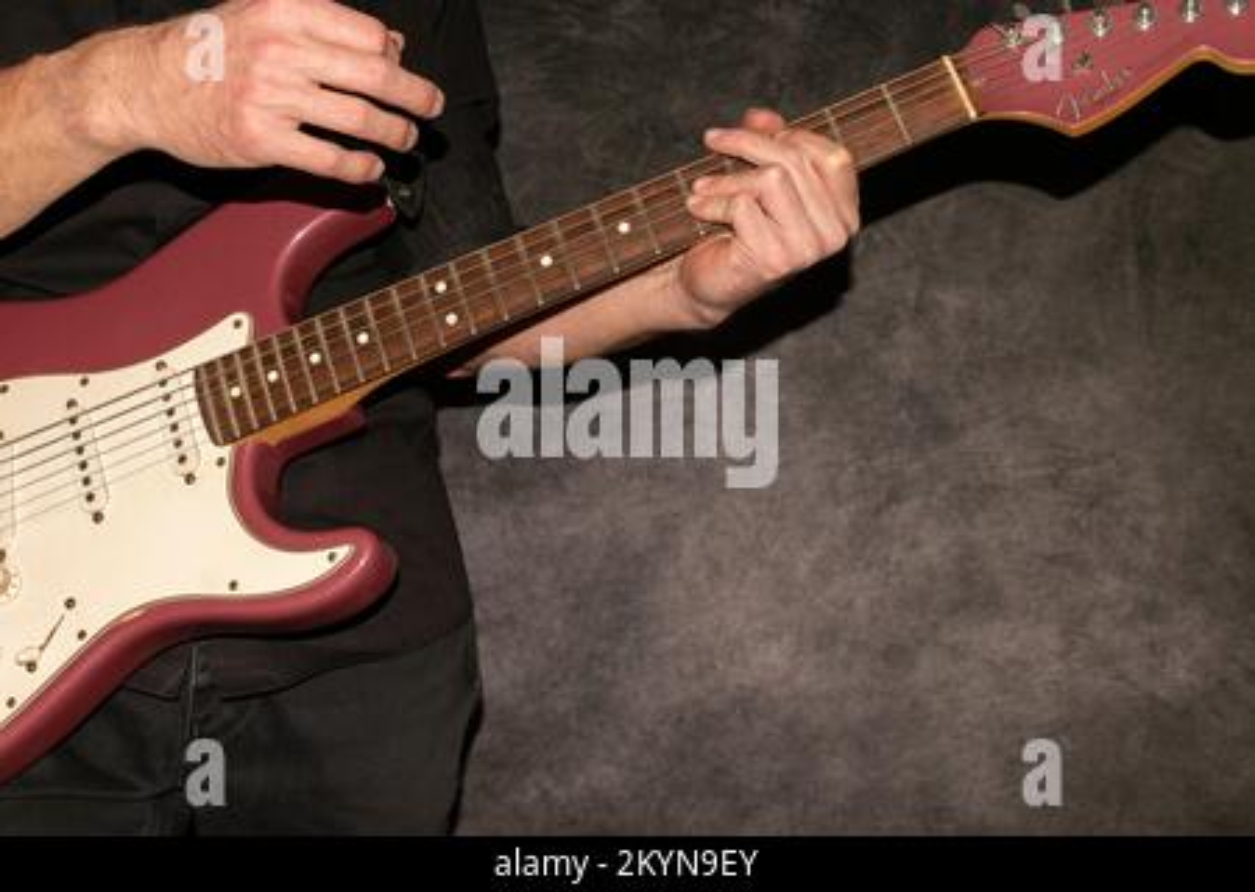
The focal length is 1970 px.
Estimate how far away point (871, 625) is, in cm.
138.9
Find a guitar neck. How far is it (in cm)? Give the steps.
Pixel: (536, 268)
Edge pixels: (207, 413), (960, 85)
Size in pixels = sqrt((960 - 207)^2 + (413 - 85)^2) = 821 px
True size ≈ 45.5 cm
Depth = focal length * true size / size in pixels = 1970 * 45.5 / 821 = 109.2 cm
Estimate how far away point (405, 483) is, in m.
1.16
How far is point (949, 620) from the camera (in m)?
1.38
